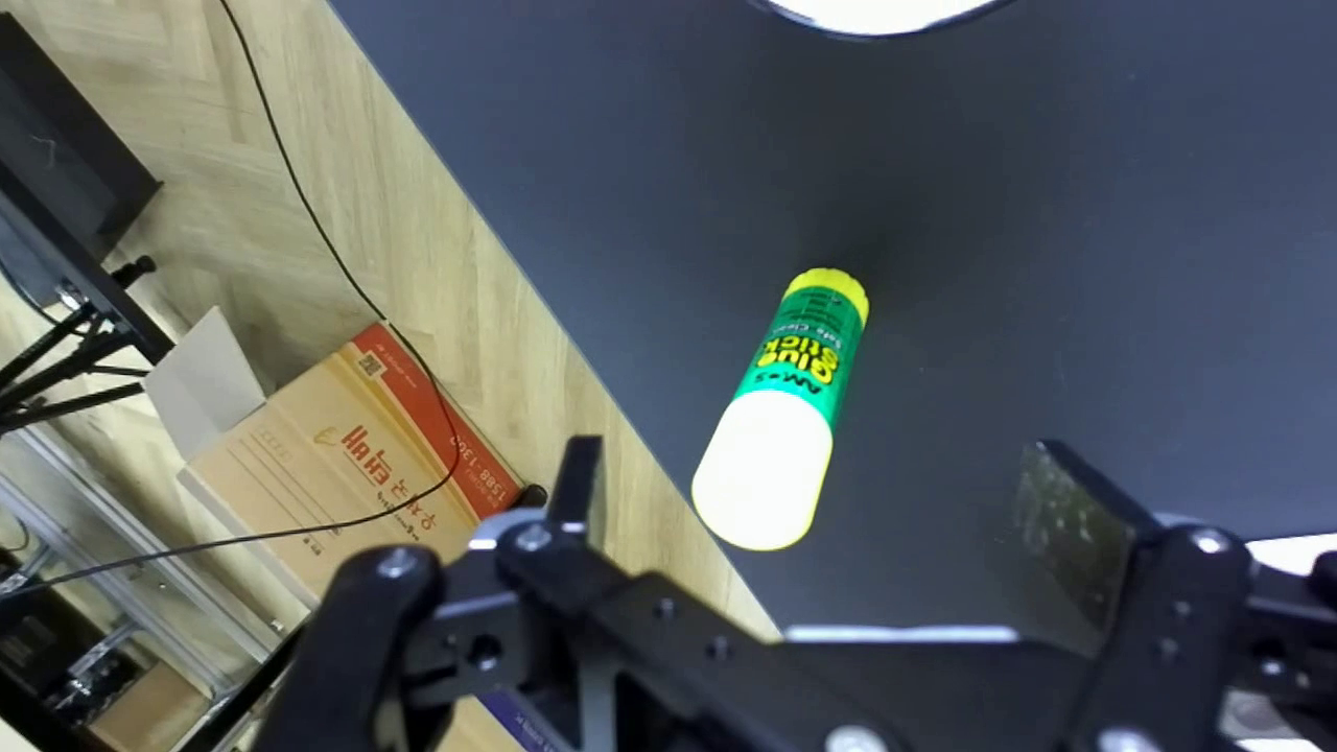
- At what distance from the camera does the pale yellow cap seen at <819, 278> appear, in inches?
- That's 10in.
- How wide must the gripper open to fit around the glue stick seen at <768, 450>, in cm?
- Approximately 3cm.
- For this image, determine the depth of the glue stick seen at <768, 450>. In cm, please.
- Close to 19cm.
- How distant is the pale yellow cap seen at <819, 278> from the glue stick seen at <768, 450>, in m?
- Just about 0.09m.
